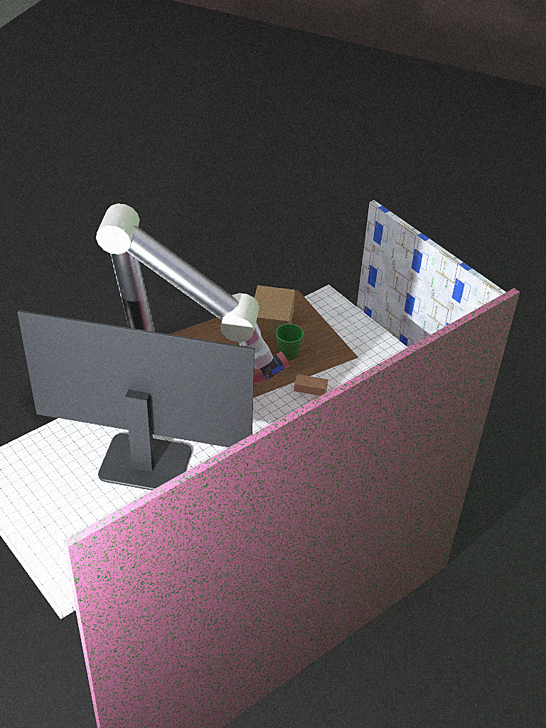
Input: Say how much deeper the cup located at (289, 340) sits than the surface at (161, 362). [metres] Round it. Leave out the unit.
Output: 0.6
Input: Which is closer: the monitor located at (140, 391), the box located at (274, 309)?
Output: monitor
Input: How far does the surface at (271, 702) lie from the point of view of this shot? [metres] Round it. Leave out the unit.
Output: 3.0
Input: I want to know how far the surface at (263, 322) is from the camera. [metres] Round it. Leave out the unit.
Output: 3.0
